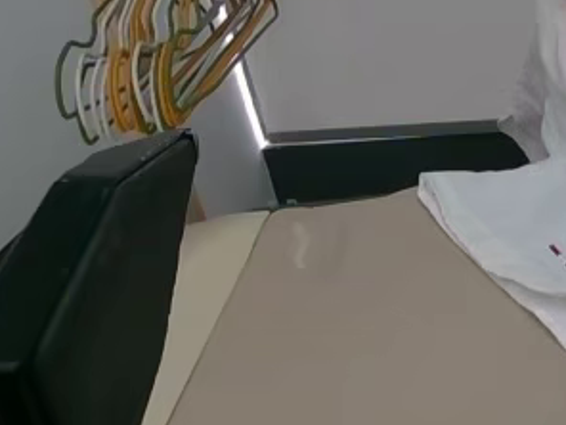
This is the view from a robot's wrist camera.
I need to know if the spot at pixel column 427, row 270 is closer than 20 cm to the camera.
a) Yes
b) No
b) No

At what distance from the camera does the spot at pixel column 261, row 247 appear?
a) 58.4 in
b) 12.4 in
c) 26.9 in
c) 26.9 in

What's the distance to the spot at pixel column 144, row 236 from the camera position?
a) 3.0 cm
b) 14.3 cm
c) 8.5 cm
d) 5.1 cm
c) 8.5 cm

